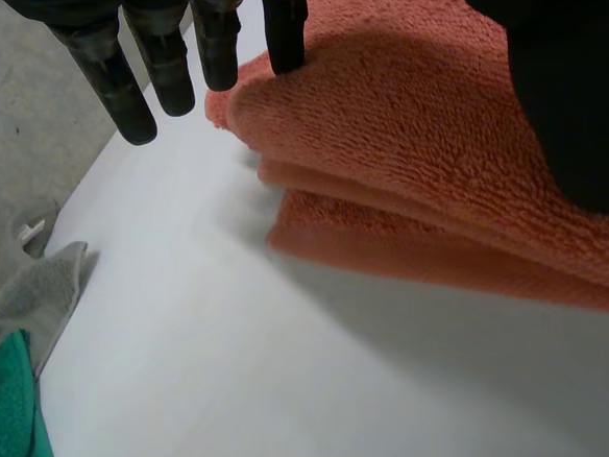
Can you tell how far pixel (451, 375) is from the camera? 119 mm
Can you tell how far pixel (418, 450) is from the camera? 114 mm
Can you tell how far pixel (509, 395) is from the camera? 107 mm
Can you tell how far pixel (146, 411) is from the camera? 201 mm
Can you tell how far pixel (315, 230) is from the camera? 176 mm
